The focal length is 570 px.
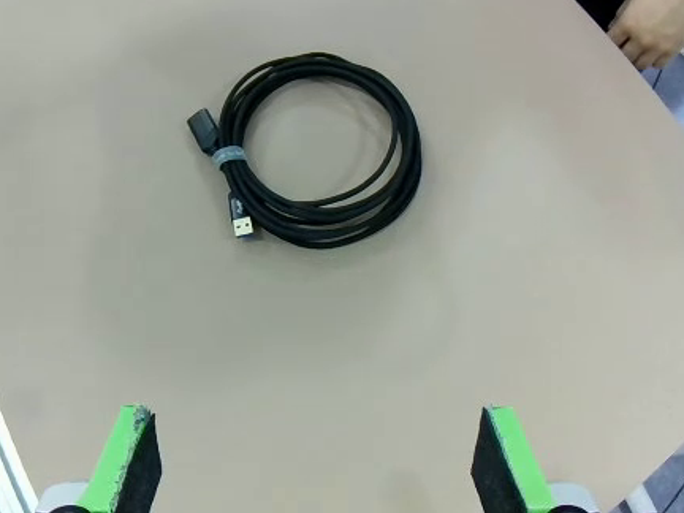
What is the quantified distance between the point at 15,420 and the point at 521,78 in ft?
1.523

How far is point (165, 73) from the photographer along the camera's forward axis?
41.8 cm

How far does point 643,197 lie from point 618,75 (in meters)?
0.127

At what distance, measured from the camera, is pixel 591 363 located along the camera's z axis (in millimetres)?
370

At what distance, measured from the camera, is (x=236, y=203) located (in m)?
0.373

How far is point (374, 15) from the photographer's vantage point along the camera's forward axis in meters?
0.460

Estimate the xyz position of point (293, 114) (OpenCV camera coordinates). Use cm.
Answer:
(-3.5, -10.5, 41.4)

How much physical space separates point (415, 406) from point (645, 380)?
6.96 inches

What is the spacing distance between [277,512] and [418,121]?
0.293 m

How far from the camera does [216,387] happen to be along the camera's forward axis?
0.339m

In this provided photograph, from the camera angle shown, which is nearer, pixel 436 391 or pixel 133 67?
pixel 436 391

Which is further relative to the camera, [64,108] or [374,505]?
[64,108]

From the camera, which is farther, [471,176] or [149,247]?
[471,176]

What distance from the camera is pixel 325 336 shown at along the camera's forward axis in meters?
0.358

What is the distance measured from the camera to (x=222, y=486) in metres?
0.317

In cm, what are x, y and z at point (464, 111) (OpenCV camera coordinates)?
(9.7, -11.3, 43.2)

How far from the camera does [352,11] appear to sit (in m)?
0.459

